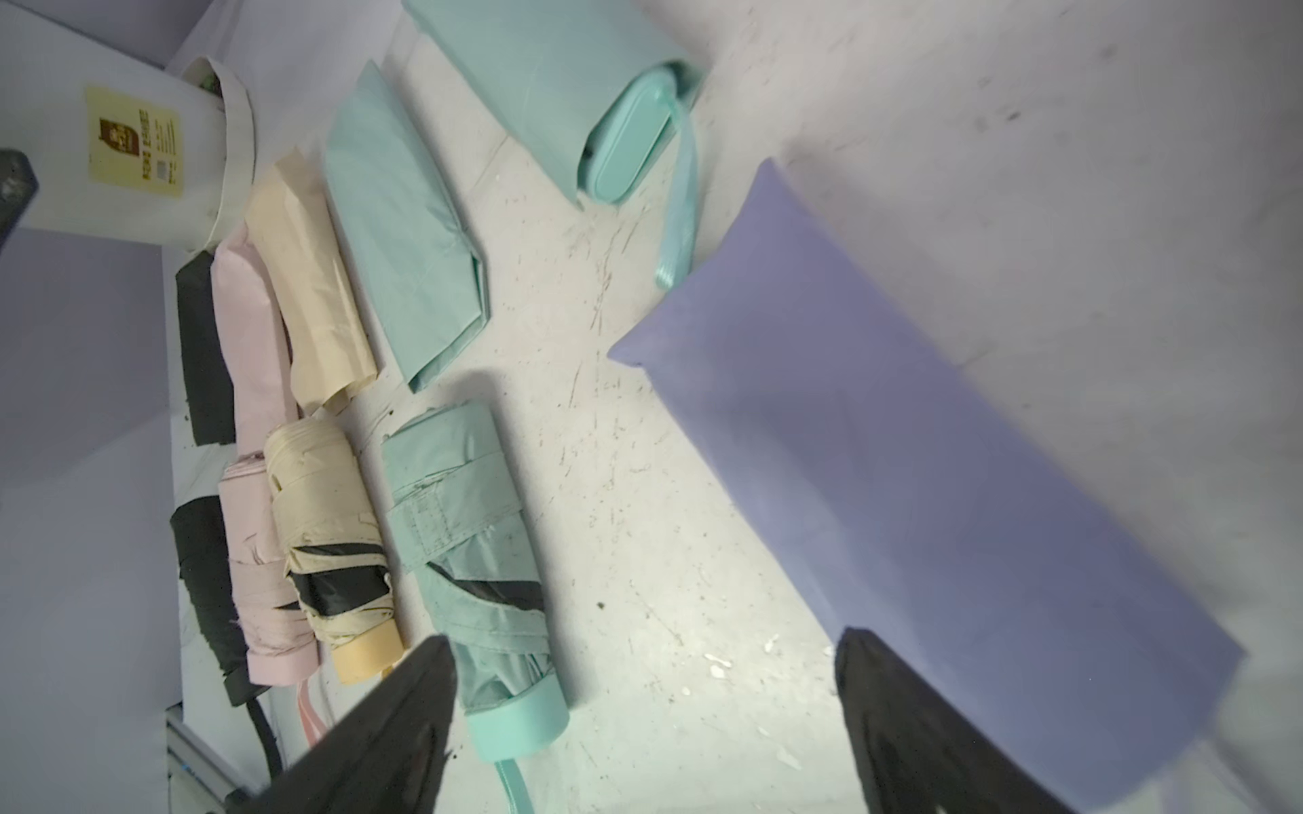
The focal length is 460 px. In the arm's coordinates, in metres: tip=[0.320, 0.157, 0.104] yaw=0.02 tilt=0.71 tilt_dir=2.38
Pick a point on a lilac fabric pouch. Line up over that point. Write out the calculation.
Lilac fabric pouch: at (934, 538)
Going straight down, the gripper lands at: (771, 550)
Offset right in the picture ≈ 0.052 m
Offset up in the picture ≈ 0.011 m
Picture right, in the arm's axes = (cos(yaw), sin(yaw)) = (cos(0.02), sin(0.02)) = (1.000, 0.020)
Picture up, in the arm's axes = (-sin(yaw), cos(yaw)) = (-0.020, 1.000)
Move = offset right × picture right + offset up × picture up = 0.052 × (1.000, 0.020) + 0.011 × (-0.020, 1.000) = (0.052, 0.012) m
Target = tip + move = (0.320, 0.157) + (0.052, 0.012) = (0.372, 0.169) m
Length of the move = √(0.052² + 0.012²) = 0.053 m
Lined up to begin with (within 0.02 m)? 0.053 ≥ 0.02, so no
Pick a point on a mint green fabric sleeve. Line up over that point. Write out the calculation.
Mint green fabric sleeve: at (418, 266)
Going straight down, the gripper lands at: (771, 550)
Offset right in the picture ≈ -0.199 m
Offset up in the picture ≈ 0.126 m
Picture right, in the arm's axes = (cos(yaw), sin(yaw)) = (cos(0.02), sin(0.02)) = (1.000, 0.020)
Picture up, in the arm's axes = (-sin(yaw), cos(yaw)) = (-0.020, 1.000)
Move = offset right × picture right + offset up × picture up = -0.199 × (1.000, 0.020) + 0.126 × (-0.020, 1.000) = (-0.202, 0.122) m
Target = tip + move = (0.320, 0.157) + (-0.202, 0.122) = (0.118, 0.279) m
Length of the move = √((-0.202)² + 0.122²) = 0.236 m
Lined up to begin with (within 0.02 m)? 0.236 ≥ 0.02, so no
